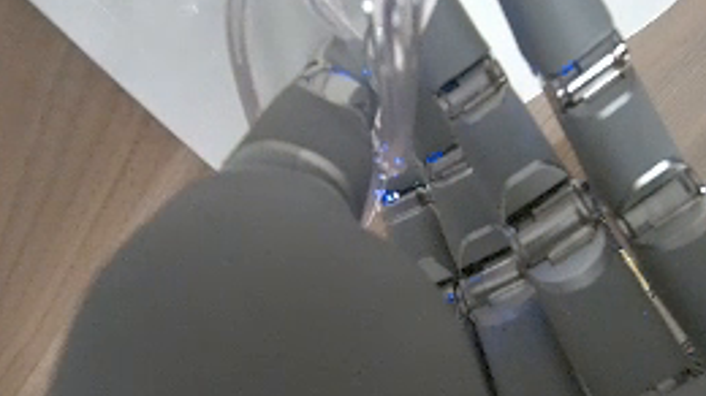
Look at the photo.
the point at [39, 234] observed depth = 25 centimetres
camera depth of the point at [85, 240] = 26 centimetres
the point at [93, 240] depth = 26 centimetres
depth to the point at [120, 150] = 23 centimetres
